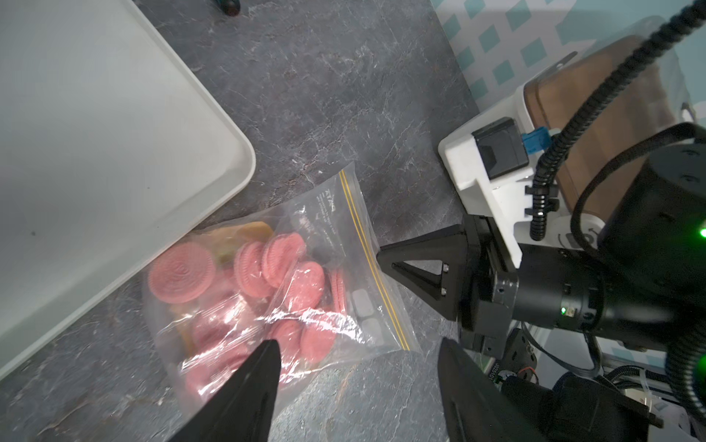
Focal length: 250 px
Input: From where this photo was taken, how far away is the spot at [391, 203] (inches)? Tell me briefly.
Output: Roughly 12 inches from the viewpoint.
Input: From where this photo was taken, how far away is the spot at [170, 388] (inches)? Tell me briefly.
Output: Roughly 7 inches from the viewpoint.
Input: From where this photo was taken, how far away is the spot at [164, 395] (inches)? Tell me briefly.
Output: Roughly 7 inches from the viewpoint.
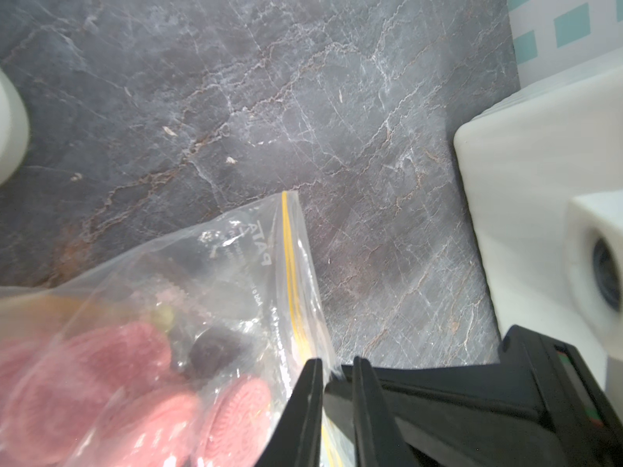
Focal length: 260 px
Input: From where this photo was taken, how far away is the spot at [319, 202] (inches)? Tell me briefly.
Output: Roughly 7 inches from the viewpoint.
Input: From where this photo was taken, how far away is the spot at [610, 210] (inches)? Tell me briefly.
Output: Roughly 2 inches from the viewpoint.
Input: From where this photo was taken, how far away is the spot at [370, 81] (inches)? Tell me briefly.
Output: Roughly 7 inches from the viewpoint.
